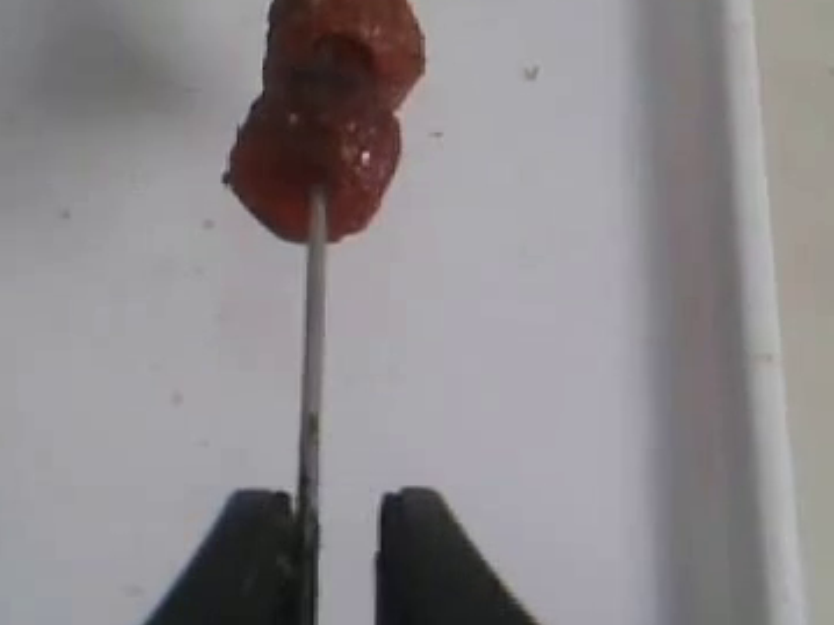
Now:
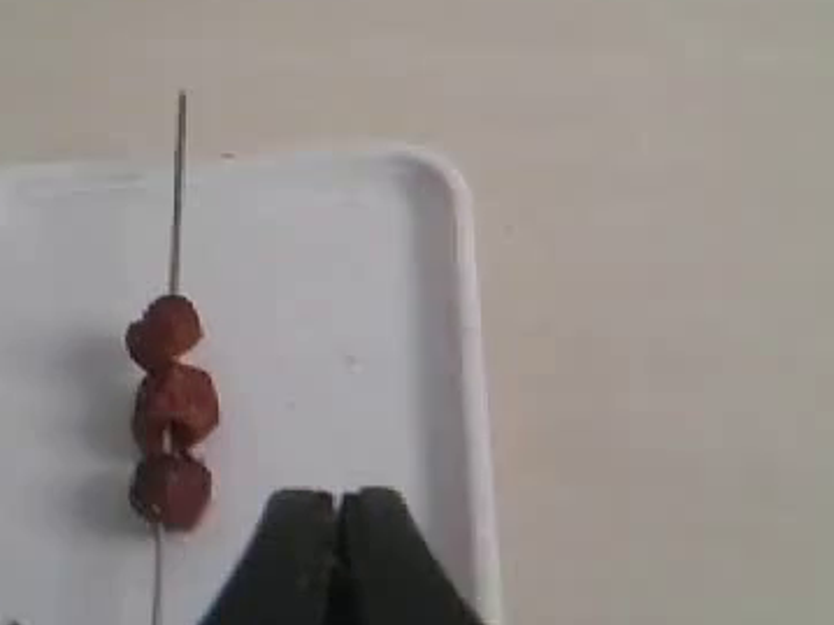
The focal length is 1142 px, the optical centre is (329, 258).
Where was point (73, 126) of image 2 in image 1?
out of view
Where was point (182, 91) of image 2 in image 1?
out of view
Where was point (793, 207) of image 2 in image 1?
out of view
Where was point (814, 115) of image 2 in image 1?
out of view
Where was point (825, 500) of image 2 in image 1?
out of view
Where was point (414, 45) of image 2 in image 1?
out of view
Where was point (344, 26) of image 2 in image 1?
out of view
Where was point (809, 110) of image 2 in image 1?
out of view
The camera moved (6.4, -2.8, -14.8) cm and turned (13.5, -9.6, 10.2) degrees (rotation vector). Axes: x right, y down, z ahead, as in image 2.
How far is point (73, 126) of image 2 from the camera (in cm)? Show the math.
Match in image 1: out of view, so can't triangulate
Depth by eye ≈ 44.8 cm
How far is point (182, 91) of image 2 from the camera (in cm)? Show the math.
Match in image 1: out of view, so can't triangulate
Depth by eye ≈ 45.1 cm
